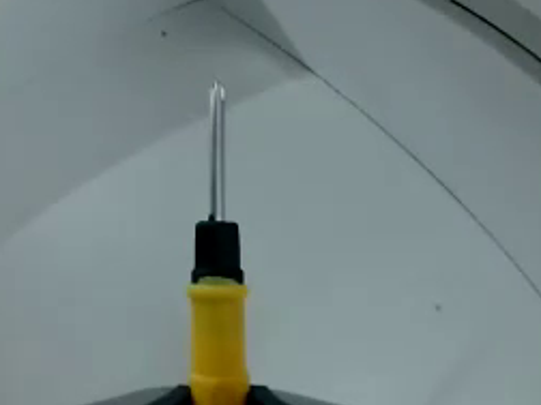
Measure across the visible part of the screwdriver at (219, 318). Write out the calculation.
Real size ≈ 1.8 cm
Opposite edges: (192, 320), (246, 318)
Size in the image = √((246 - 192)² + (320 - 318)²) = 54 px
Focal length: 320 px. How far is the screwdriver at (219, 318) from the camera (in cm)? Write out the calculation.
Distance = focal length · real size / size in the image = 320 · 1.8 / 54 = 10.7 cm
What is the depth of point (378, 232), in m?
0.147
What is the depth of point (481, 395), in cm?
11.0
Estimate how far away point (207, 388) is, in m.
0.099
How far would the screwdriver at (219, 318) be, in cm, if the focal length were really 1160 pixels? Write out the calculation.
Distance = focal length · real size / size in the image = 1160 · 1.8 / 54 = 38.7 cm
